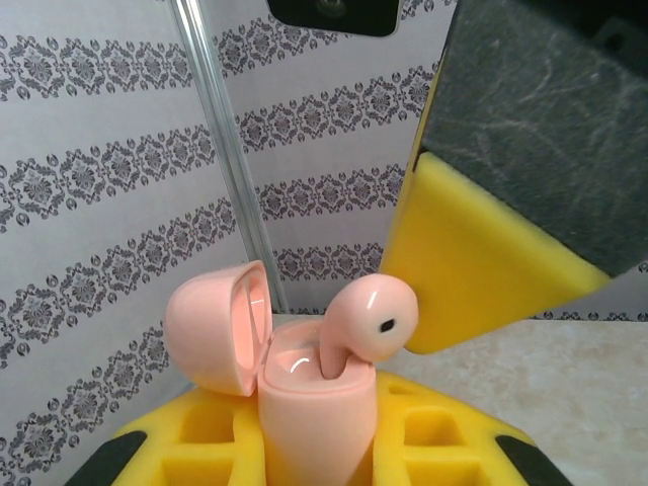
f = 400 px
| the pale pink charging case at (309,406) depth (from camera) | 2.4 inches |
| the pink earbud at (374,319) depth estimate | 2.7 inches |
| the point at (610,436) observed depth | 14.6 inches |
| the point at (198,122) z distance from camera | 27.7 inches |
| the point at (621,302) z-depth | 22.5 inches |
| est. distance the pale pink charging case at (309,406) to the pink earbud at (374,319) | 0.7 inches |
